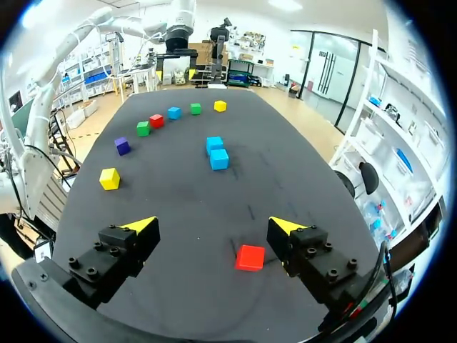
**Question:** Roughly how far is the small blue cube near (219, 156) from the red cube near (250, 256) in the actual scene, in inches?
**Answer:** Around 7.5 inches, point to point.

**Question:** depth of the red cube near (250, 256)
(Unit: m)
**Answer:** Close to 0.160 metres.

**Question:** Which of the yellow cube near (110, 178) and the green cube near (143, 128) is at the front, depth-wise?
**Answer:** The yellow cube, by the look of it.

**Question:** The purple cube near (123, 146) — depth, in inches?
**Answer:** Its depth is about 11.8 inches.

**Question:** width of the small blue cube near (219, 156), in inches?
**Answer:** About 1.5 inches.

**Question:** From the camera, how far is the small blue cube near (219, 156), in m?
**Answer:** It's 0.293 metres away.

